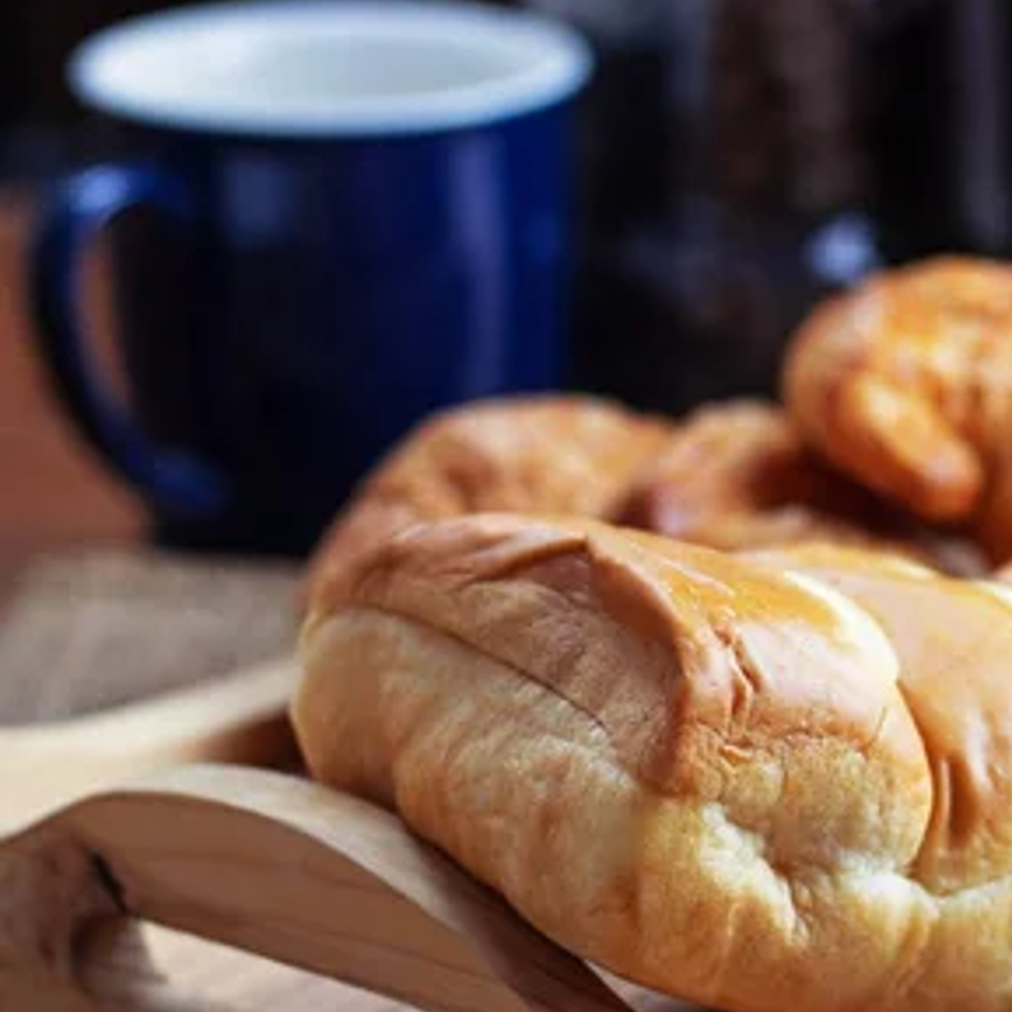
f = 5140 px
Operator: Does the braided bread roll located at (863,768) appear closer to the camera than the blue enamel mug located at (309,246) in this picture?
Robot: Yes
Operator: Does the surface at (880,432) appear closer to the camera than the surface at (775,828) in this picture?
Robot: No
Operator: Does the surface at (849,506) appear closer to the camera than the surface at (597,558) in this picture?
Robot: No
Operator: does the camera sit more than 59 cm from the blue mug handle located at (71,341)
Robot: Yes
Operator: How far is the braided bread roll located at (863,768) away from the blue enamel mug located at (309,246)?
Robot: I'd say 25 cm.
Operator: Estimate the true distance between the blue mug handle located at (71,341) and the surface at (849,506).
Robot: About 16 cm, straight-line.
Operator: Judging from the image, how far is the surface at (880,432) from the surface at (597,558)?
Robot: Around 12 cm.
